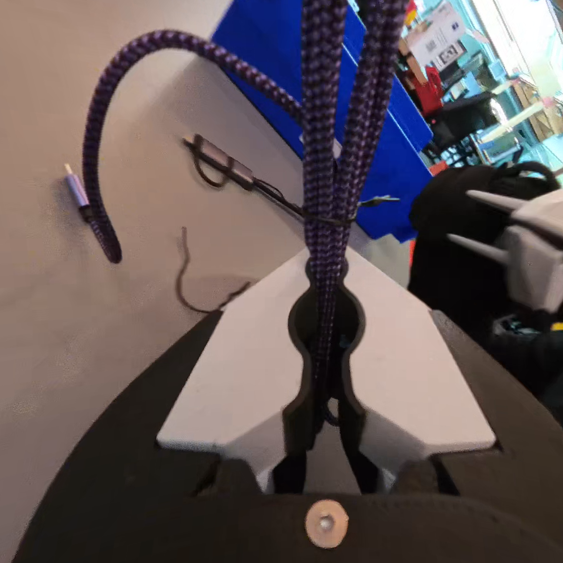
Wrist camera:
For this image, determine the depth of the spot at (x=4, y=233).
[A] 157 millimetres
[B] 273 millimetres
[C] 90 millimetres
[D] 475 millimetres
A
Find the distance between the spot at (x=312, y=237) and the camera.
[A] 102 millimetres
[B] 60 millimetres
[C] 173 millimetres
A
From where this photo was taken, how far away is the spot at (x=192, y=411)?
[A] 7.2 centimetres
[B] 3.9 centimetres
A
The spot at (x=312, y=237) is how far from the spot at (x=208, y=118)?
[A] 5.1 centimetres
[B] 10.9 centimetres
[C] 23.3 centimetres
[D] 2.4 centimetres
C
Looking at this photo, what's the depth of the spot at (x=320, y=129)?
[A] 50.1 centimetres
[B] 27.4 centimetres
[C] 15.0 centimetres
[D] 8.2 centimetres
D
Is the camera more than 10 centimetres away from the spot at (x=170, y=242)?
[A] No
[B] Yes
B
